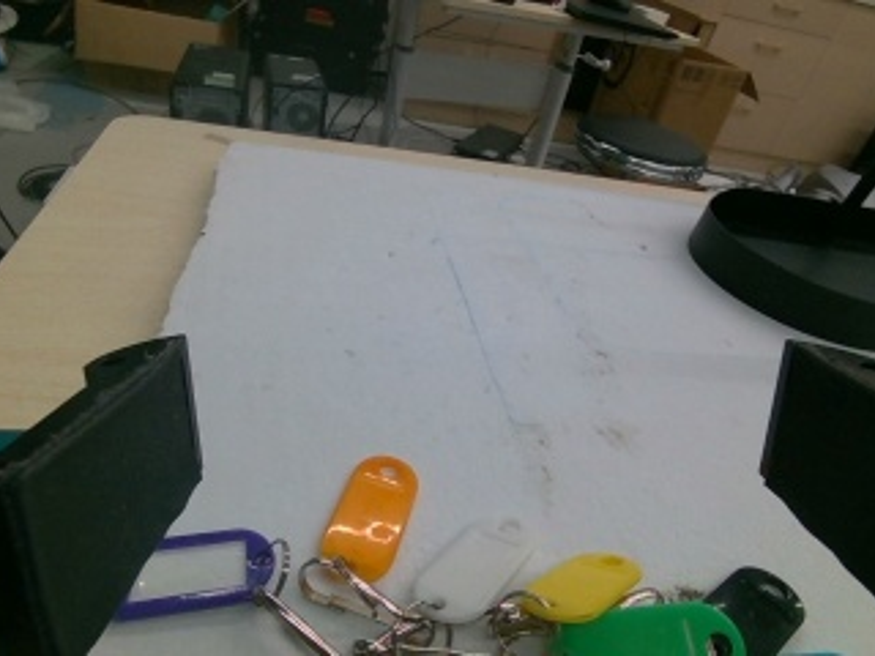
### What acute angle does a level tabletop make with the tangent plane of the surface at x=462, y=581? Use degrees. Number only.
19

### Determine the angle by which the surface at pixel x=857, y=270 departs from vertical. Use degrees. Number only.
89

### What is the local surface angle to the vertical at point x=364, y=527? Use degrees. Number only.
86

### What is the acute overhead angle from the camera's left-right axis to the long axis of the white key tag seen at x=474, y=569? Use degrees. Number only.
53

